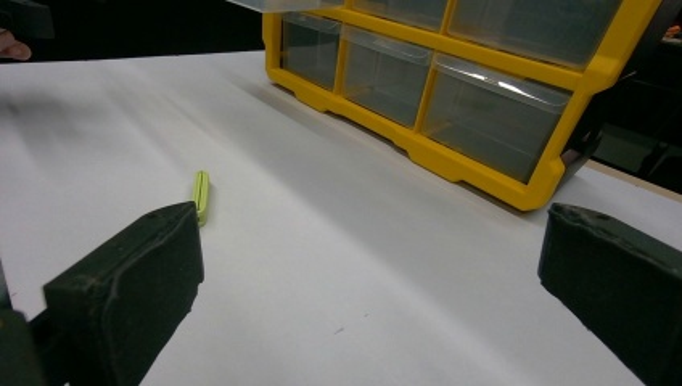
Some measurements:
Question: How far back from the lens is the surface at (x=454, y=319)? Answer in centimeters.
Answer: 20.6

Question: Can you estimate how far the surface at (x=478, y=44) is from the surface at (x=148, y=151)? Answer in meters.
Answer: 0.302

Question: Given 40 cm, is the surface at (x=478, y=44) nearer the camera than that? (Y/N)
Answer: Y

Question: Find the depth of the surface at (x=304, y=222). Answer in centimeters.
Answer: 26.2

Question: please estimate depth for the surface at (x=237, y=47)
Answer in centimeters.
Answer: 77.6

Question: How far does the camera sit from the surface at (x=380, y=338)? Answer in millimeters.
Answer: 189

